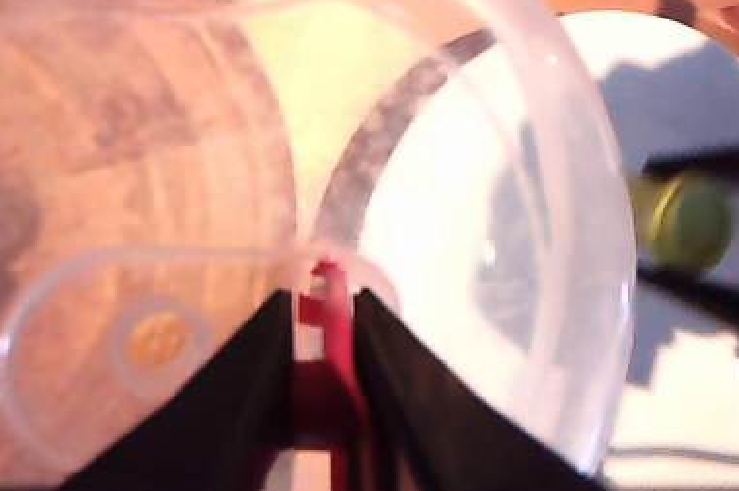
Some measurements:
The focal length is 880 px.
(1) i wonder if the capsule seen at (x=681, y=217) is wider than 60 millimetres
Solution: no
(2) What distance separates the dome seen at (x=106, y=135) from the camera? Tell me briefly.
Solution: About 264 millimetres from the camera.
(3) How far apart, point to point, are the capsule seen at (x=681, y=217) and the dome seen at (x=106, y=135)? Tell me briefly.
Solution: Around 170 millimetres.
